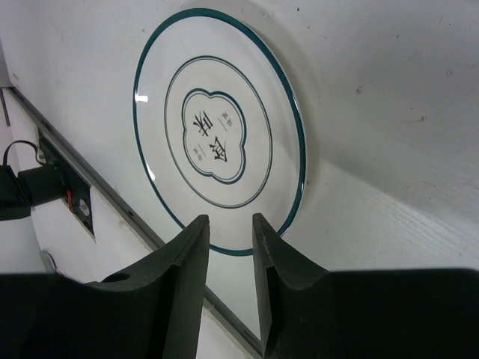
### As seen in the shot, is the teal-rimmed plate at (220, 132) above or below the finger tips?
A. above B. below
A

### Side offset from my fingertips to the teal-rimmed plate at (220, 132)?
0.010 meters to the left.

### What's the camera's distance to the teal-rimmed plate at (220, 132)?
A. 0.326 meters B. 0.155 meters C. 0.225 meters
C

